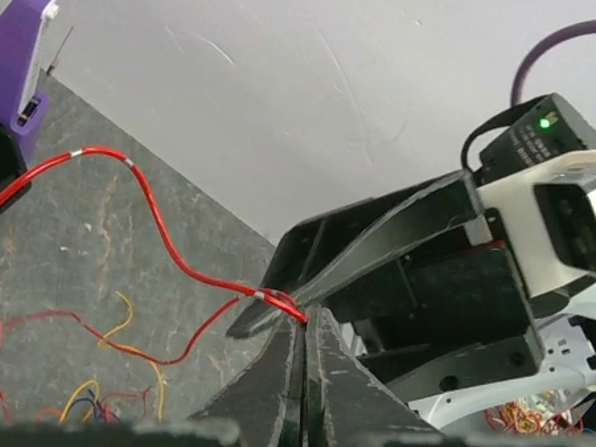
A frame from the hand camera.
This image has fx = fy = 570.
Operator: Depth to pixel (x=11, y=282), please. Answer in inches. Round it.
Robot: Depth: 23 in.
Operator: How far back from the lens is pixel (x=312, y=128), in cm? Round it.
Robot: It's 81 cm away.
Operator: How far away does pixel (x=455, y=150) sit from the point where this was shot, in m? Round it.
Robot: I'd say 0.78 m.
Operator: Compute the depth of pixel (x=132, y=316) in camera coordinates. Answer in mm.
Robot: Maybe 646 mm.
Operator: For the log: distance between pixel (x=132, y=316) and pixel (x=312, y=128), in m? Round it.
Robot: roughly 0.36 m
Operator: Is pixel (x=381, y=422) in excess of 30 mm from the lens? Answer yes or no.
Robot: yes
